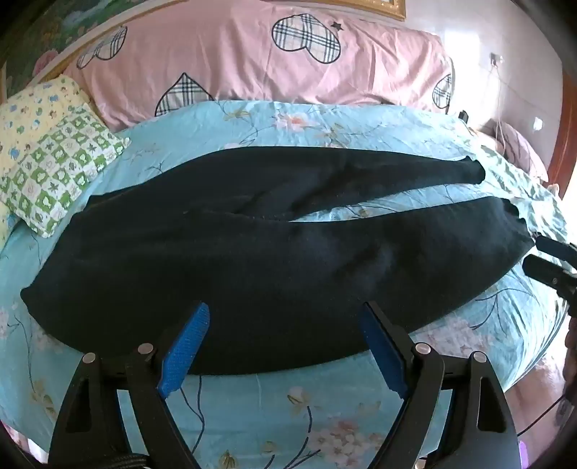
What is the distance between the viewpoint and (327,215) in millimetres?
255

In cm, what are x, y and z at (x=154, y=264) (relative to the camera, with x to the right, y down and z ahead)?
(-12.8, 2.1, 19.6)

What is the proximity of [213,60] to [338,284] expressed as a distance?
602 millimetres

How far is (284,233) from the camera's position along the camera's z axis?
222mm

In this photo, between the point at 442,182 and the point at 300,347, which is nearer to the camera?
the point at 300,347

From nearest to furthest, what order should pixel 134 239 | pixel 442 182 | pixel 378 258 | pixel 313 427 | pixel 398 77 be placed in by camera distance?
pixel 313 427 < pixel 378 258 < pixel 134 239 < pixel 442 182 < pixel 398 77

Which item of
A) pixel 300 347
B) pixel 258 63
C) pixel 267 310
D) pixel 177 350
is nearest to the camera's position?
pixel 177 350

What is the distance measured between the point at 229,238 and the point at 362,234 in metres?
0.133

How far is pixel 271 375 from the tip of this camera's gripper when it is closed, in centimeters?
5.5

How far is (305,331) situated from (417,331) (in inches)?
3.54

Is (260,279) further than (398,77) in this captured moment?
No

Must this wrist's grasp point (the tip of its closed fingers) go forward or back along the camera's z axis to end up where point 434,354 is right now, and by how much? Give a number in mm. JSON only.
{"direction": "back", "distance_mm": 68}

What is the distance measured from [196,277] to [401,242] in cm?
19.5

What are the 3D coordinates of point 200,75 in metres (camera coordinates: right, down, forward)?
(-0.219, -0.442, 0.437)

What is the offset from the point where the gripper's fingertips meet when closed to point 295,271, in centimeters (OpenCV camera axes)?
(1.1, -1.1, 5.9)

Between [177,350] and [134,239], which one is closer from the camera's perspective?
[177,350]

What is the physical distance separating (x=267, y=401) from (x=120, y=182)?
0.429 meters

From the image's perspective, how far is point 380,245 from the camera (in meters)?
0.202

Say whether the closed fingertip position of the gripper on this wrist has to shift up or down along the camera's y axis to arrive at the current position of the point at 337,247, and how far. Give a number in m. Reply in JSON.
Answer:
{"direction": "up", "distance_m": 0.031}

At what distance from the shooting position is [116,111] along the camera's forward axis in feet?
1.383

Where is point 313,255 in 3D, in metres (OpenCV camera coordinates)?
(0.027, 0.011, 0.201)

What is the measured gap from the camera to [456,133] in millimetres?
470

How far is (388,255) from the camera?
0.630ft

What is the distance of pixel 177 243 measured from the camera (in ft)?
0.700

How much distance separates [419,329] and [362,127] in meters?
0.443

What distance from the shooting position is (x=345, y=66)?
490mm

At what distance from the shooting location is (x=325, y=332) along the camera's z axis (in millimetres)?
150
